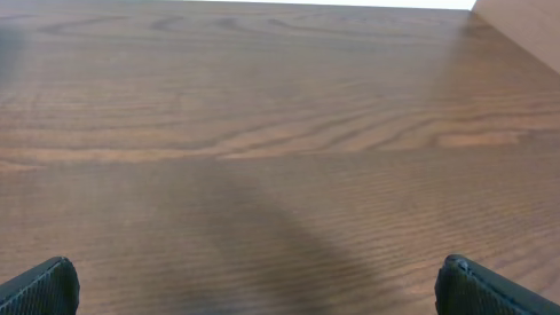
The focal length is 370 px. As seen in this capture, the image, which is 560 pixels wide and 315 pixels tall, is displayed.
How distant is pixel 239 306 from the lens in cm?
23.4

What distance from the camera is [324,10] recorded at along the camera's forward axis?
594 mm

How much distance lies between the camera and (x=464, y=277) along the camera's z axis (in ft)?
0.286

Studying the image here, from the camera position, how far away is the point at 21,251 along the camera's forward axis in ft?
0.765

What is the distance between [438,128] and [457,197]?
0.097m

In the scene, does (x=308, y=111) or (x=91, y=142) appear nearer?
(x=91, y=142)

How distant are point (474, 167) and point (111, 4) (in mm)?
503

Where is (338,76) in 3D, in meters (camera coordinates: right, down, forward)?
(0.070, -0.099, 0.455)

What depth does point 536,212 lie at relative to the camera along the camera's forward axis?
0.338m

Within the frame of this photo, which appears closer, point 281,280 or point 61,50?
point 281,280

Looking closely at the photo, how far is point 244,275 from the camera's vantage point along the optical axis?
0.819 feet

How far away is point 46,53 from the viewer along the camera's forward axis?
398mm

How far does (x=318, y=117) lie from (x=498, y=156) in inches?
7.23

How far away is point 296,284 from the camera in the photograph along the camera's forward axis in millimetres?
251

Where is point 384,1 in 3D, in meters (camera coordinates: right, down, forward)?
(0.178, -0.267, 0.644)

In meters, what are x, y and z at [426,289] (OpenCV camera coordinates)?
(0.101, 0.091, 0.266)

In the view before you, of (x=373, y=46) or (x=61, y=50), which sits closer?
(x=61, y=50)

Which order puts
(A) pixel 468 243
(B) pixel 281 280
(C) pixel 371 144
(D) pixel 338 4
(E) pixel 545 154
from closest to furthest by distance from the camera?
(B) pixel 281 280, (A) pixel 468 243, (C) pixel 371 144, (E) pixel 545 154, (D) pixel 338 4

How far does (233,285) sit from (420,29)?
517 mm

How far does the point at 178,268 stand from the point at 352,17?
0.489 metres

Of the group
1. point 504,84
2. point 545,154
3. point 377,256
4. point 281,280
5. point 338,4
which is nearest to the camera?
point 281,280

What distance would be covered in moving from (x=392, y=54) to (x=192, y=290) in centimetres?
41.6

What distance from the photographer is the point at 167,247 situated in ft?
0.832
